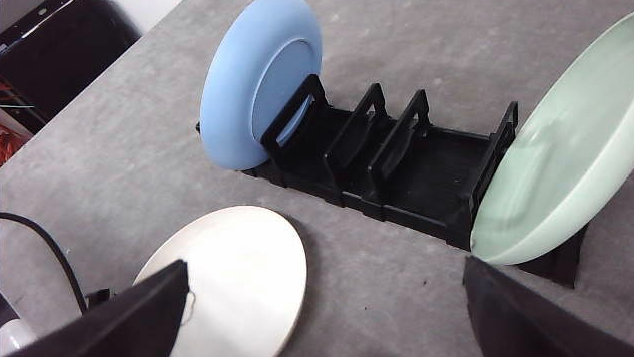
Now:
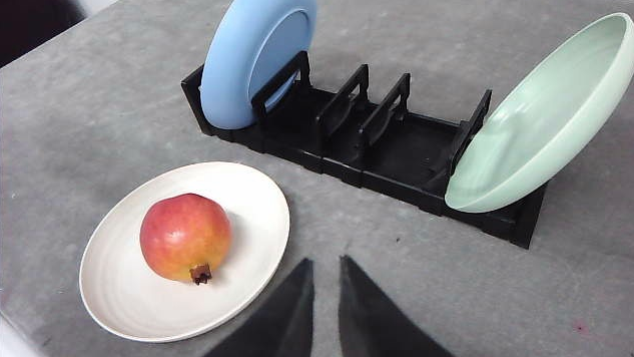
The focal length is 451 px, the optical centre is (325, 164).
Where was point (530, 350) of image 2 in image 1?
out of view
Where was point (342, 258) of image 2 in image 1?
[364, 308]
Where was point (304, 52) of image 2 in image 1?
[314, 75]
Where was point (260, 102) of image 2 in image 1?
[271, 140]
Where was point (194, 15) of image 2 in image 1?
[220, 35]
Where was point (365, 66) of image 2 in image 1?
[375, 85]
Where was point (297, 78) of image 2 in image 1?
[313, 100]
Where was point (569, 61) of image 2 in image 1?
[606, 60]
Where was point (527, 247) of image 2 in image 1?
[572, 286]
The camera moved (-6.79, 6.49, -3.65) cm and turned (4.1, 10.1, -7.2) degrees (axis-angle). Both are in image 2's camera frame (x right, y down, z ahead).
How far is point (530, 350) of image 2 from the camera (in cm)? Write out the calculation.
Same point in image 1: out of view, so can't triangulate
Depth ≈ 34.5 cm
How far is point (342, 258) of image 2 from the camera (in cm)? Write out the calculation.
Same point in image 1: (364, 308)
Lens distortion: small
With the camera's turn undone = (364, 308) rotated by (-4.1, -10.1, 7.2) degrees = (263, 344)
Parallax in y = 344 - 258 = 86 px
Pixels from centre = 344 - 164 = 180 px
Depth = (focal length * move down - pixels from centre * move ahead) / parallax = (451 * 6.49 - 180 * (-3.65)) / 86 = (2926.99 - (-657)) / 86 = 3583.99 / 86 = 41.7 cm
